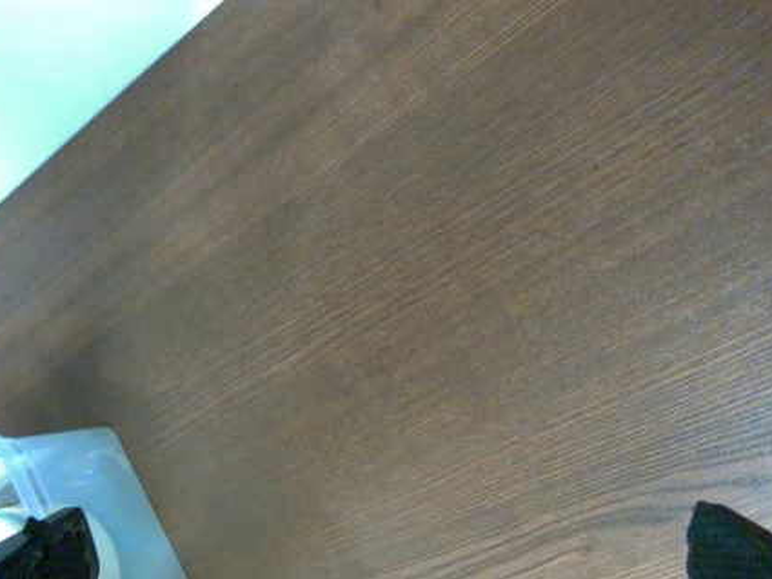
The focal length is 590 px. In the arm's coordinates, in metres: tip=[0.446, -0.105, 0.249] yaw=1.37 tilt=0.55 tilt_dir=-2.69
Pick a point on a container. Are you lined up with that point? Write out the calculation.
Container: pixel (39, 487)
Where the gripper would land: (537, 385)
Gap right in the picture ≈ -0.286 m
Gap up in the picture ≈ -0.066 m
Picture right, in the arm's axes = (cos(yaw), sin(yaw)) = (cos(1.37), sin(1.37)) = (0.199, 0.980)
Picture up, in the arm's axes = (-sin(yaw), cos(yaw)) = (-0.980, 0.199)
Move = gap right × picture right + gap up × picture up = -0.286 × (0.199, 0.980) + (-0.066) × (-0.980, 0.199) = (0.008, -0.293) m
New position = tip + move = (0.446, -0.105) + (0.008, -0.293) = (0.454, -0.398) m
Length of the move = √(0.008² + (-0.293)²) = 0.293 m
Lined up (within 0.02 m)? 0.293 ≥ 0.02, so no
